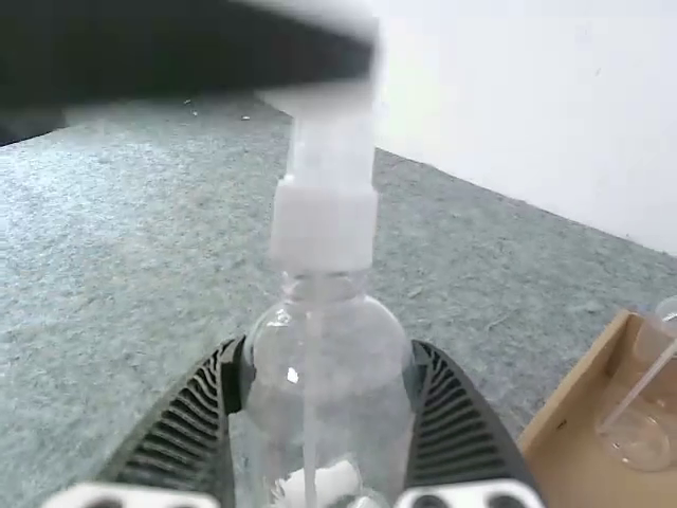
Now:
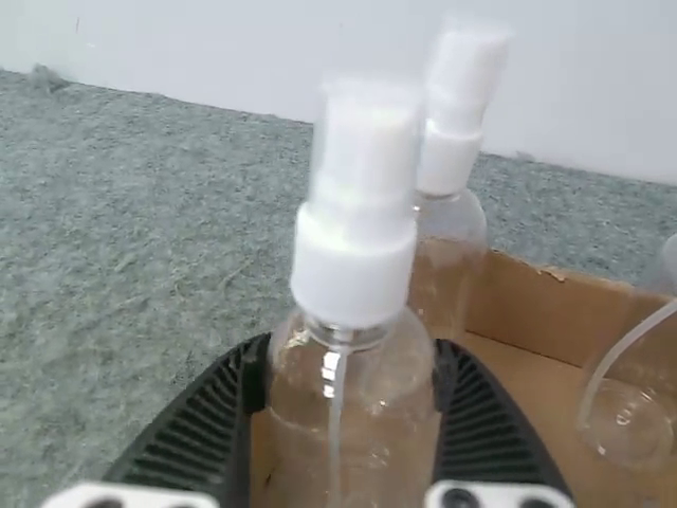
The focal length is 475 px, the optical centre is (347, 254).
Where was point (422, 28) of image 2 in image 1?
out of view
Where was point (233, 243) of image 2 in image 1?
[493, 299]
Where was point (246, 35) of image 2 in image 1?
[526, 139]
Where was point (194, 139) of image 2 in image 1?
[459, 208]
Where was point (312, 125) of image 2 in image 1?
[556, 216]
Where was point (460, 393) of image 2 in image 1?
on the gripper
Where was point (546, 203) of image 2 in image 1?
out of view
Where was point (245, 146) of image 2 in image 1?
[501, 223]
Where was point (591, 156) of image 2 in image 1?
out of view
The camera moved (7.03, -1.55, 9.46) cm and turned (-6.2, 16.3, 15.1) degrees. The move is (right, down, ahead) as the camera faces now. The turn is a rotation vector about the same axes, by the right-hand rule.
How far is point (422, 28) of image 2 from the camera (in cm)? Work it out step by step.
Match in image 1: out of view, so can't triangulate
Depth ≈ 31.0 cm
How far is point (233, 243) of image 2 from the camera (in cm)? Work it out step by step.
Match in image 1: (493, 299)
Lens distortion: small
Without the rotation = (493, 299) rotated by (6.2, -16.3, -15.1) degrees = (354, 226)
Parallax in x = 354 − 233 = 121 px
Pixels from centre = 354 − 347 = 7 px
Depth = (focal length × move right − pixels from centre × move ahead) ÷ parallax = (475 × 7.03 − 7 × 9.46) ÷ 121 = (3339.25 − 66.22) ÷ 121 = 3273.03 ÷ 121 = 27.0 cm
